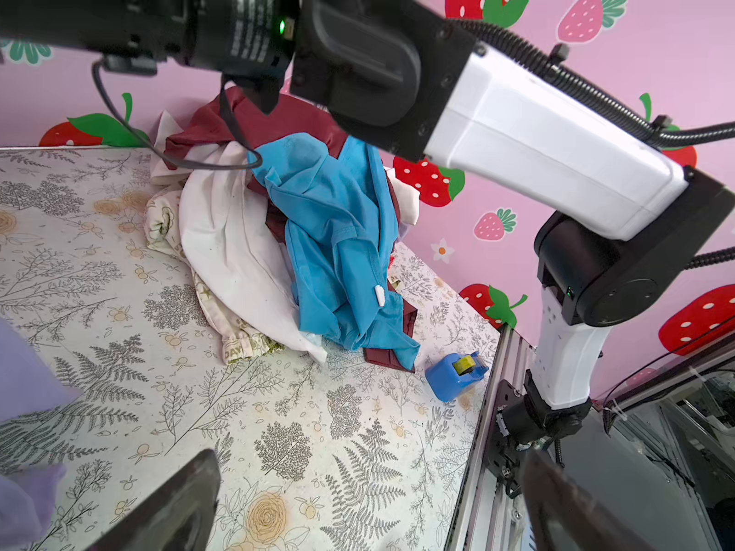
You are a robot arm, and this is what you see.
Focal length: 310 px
- How far is the cloth @ (245, 343) displaced sideways from the gripper fingers?
A. right: 0.149m
B. left: 0.149m
- B
- What's the approach distance from the fingertips to the cloth @ (245, 343)?
A. 0.050m
B. 0.109m
C. 0.238m
D. 0.518m
- C
- Hey, is the bright blue garment @ (331, 196) within 0.8m of your fingertips right now?
A. Yes
B. No
- A
- depth of the white garment @ (230, 245)
A. 0.092m
B. 0.387m
C. 0.149m
D. 0.240m
- B
- Lateral offset direction of the white garment @ (230, 245) relative to the TCP: left or right?
A. right
B. left
- B
